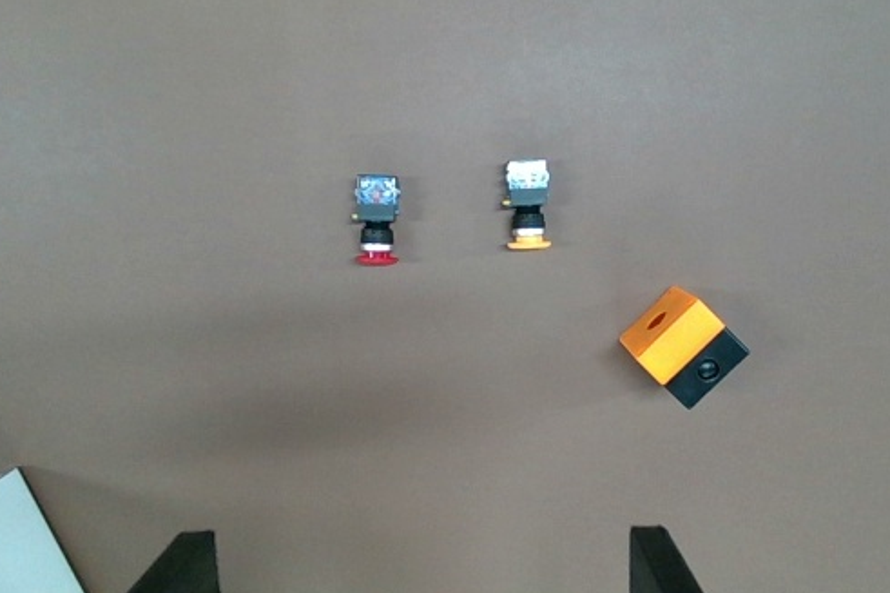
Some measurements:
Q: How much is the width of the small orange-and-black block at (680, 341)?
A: The small orange-and-black block at (680, 341) is roughly 3.3 inches across.
